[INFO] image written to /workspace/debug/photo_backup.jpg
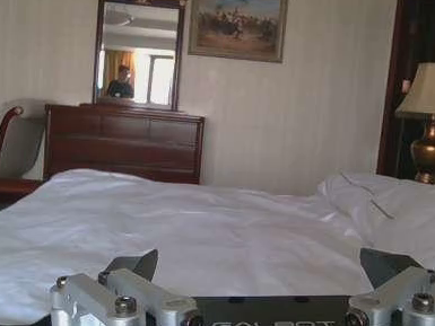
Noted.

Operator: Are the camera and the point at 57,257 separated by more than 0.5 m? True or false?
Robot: true
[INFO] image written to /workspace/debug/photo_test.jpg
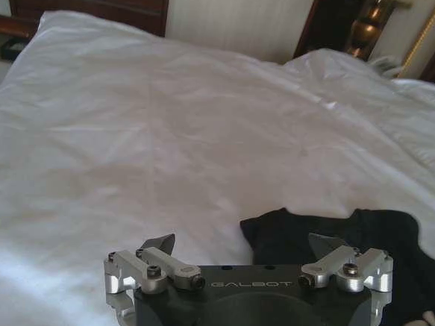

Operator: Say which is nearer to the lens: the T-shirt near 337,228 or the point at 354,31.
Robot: the T-shirt near 337,228
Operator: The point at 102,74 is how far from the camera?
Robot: ~0.77 m
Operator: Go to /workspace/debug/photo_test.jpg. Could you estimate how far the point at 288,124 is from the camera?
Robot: ~0.79 m
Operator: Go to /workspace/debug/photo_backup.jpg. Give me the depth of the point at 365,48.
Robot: ~3.72 m
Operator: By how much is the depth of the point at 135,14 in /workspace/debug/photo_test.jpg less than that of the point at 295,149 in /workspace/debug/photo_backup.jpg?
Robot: 1.35 m
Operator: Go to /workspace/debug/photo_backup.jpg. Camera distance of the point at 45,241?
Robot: ~0.96 m
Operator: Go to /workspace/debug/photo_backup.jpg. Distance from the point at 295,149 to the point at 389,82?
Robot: ~0.97 m
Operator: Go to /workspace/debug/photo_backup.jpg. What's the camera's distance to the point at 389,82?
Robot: ~3.70 m
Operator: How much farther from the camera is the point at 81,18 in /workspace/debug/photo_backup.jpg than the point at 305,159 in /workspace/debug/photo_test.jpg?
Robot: 2.94 m
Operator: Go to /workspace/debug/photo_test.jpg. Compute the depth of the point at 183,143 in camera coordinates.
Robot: ~0.58 m
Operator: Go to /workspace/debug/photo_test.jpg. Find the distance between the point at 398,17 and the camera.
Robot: ~2.11 m
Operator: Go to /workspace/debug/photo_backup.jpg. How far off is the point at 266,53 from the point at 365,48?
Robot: ~0.86 m
